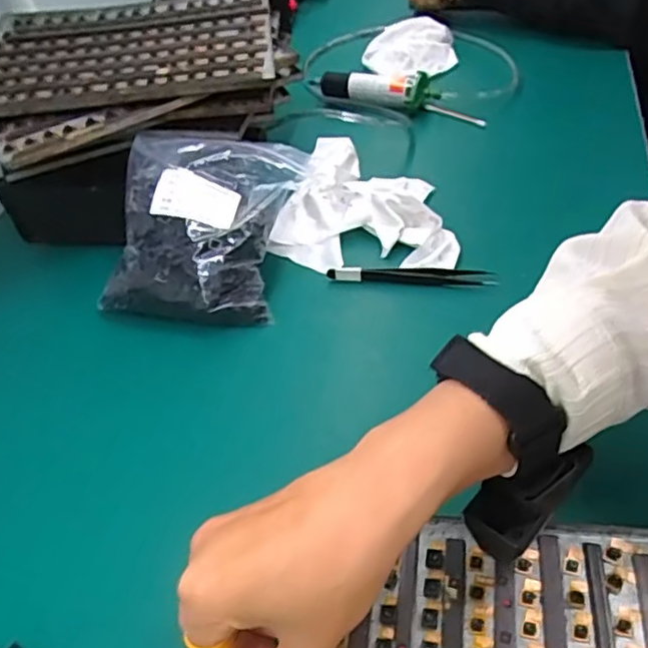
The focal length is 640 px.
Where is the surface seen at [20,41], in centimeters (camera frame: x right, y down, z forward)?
(-26.8, -25.0, 61.5)

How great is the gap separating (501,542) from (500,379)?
8.3 cm

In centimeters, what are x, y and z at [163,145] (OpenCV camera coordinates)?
(-12.5, -13.9, 52.7)

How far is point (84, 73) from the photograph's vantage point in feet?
1.842

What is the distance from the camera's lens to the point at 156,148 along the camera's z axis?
1.731 ft

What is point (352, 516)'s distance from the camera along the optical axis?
0.243m

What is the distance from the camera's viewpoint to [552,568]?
0.317 meters

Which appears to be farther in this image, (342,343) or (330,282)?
(330,282)

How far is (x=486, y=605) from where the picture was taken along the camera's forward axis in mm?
309

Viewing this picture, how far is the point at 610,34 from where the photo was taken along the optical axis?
75.8 centimetres

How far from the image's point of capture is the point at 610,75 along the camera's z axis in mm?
689

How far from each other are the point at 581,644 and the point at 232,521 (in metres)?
0.177

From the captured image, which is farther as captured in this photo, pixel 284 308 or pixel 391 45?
pixel 391 45

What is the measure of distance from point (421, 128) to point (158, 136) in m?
0.248

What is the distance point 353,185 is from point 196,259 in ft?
0.523

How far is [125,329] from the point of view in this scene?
49.0 centimetres

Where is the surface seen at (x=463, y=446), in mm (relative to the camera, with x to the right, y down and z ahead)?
(56, 49, 250)

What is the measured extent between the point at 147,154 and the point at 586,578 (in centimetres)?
43.5

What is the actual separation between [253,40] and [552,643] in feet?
1.692

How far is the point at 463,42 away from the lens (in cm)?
73.5

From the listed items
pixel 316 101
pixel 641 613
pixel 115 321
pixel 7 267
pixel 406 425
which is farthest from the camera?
pixel 316 101

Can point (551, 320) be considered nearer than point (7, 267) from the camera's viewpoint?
Yes

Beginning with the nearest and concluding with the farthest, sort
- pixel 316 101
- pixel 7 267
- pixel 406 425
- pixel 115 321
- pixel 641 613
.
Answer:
pixel 406 425
pixel 641 613
pixel 115 321
pixel 7 267
pixel 316 101
